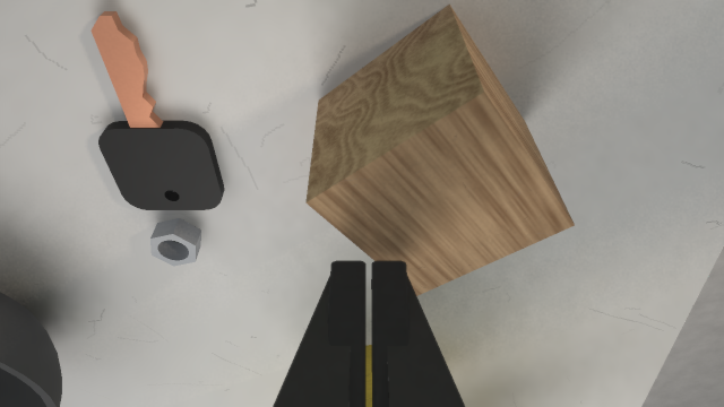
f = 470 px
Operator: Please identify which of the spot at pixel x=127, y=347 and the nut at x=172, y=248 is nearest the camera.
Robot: the nut at x=172, y=248
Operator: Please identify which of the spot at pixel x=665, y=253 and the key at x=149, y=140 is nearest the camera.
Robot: the key at x=149, y=140
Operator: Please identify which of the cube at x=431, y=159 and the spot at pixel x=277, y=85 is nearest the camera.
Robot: the cube at x=431, y=159
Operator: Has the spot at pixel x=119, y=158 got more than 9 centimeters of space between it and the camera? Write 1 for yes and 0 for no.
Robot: 1
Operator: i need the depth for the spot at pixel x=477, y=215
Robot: 8.7 centimeters
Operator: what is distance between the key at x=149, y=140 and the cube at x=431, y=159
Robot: 7.4 centimeters
